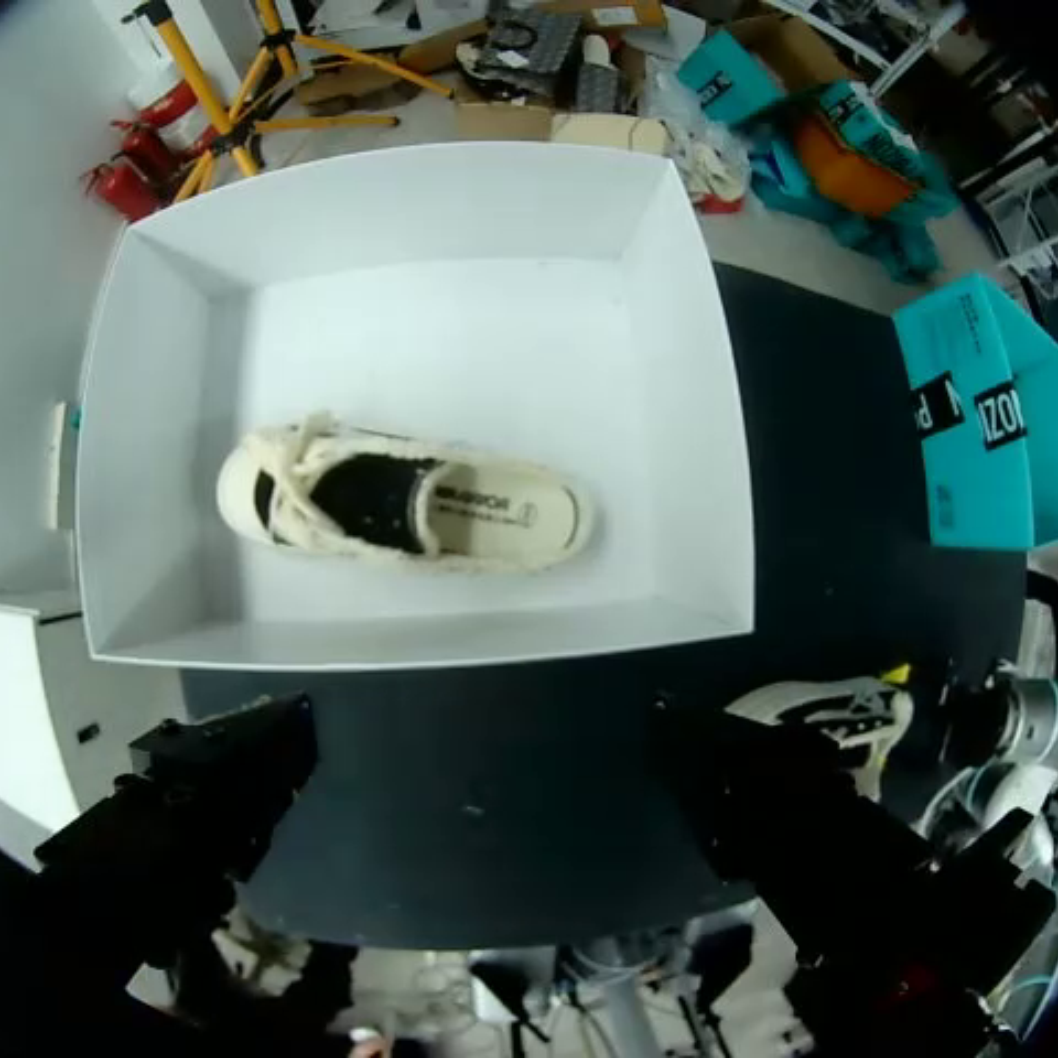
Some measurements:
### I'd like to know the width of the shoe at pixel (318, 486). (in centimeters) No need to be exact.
Somewhere near 7 cm.

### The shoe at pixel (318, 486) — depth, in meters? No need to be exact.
The camera is 0.28 m from the shoe at pixel (318, 486).

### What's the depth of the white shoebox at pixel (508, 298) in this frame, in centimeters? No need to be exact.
Approximately 34 cm.

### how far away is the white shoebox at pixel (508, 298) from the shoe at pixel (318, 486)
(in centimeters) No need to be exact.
Roughly 21 cm.

